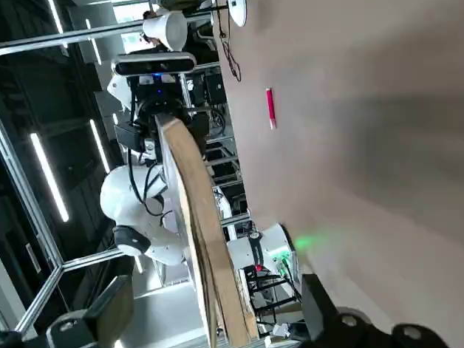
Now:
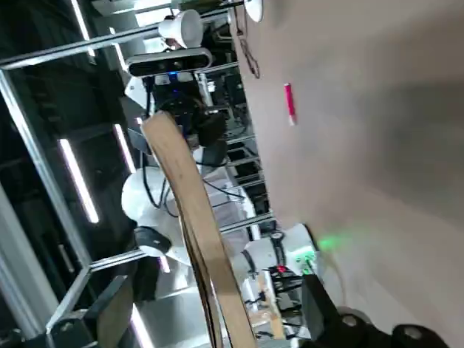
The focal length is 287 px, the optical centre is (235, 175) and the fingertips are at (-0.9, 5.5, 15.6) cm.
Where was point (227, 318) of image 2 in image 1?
[224, 308]
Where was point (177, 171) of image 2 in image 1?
[189, 170]
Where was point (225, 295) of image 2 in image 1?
[225, 288]
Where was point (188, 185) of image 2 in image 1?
[197, 183]
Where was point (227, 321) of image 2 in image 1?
[224, 311]
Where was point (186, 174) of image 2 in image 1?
[196, 172]
